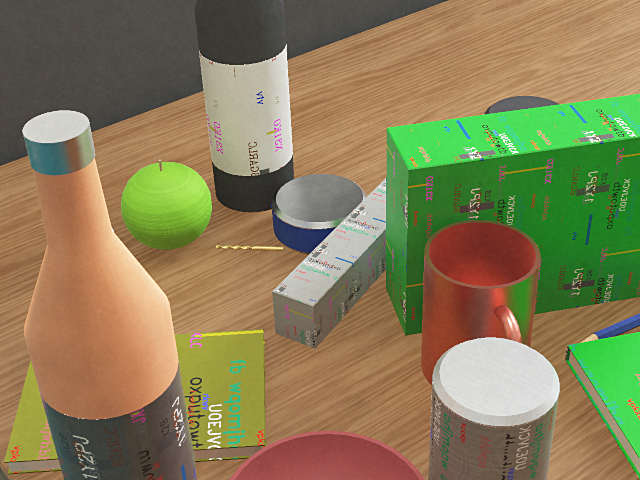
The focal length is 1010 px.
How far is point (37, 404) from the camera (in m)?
0.72
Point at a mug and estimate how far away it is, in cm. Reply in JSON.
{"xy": [475, 305], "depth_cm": 67.3}
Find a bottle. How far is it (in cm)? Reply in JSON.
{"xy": [99, 326], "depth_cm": 49.3}
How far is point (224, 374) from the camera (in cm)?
74.0
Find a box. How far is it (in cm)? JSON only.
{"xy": [334, 274], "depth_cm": 78.1}
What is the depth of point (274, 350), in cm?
77.8
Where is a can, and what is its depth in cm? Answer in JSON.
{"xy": [312, 209], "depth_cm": 87.1}
